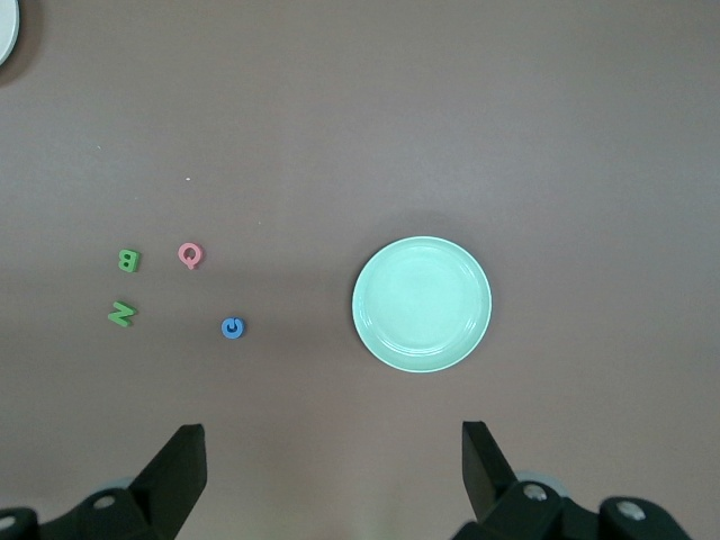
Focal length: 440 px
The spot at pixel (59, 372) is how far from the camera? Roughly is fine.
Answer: roughly 662 millimeters
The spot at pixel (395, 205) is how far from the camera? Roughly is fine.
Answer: roughly 625 millimeters
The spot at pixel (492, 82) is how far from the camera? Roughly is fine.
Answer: roughly 601 millimeters
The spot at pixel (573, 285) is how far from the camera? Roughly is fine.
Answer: roughly 637 millimeters
